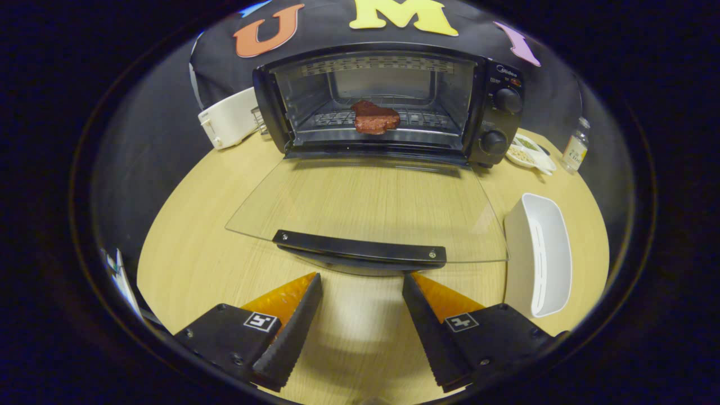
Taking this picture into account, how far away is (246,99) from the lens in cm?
34.4

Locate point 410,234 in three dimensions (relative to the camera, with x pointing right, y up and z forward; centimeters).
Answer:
(4.6, -3.4, 17.6)

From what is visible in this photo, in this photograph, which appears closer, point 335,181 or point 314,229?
point 314,229

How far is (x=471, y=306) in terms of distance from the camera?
0.08 meters

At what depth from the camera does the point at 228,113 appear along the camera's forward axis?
303 mm

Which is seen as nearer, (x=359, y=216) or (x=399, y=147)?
(x=359, y=216)

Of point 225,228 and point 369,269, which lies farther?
point 225,228

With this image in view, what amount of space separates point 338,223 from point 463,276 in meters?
0.14

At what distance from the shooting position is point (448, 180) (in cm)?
23.1

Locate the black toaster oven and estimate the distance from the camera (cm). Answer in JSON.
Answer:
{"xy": [495, 112], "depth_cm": 15.0}

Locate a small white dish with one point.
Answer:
[529,153]

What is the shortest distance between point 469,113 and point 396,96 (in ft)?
0.83

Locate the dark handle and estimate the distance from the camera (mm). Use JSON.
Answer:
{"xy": [360, 247], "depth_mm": 127}

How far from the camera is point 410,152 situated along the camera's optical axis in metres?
0.24

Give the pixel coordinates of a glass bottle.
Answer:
(576, 147)

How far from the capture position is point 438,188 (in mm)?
221

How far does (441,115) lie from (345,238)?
30.1 centimetres

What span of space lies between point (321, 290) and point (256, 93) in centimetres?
29.6

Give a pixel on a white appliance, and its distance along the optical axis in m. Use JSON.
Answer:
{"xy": [228, 118], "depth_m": 0.313}

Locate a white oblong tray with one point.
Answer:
(540,253)

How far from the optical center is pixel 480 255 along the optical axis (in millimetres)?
151

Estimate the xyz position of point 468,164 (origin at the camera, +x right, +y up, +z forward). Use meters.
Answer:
(0.164, 0.074, 0.248)

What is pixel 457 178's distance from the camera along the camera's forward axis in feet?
0.77
